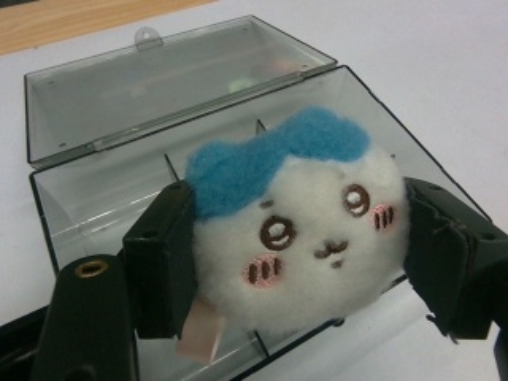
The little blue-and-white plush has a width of 5.1 cm.
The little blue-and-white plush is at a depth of 7.4 cm.
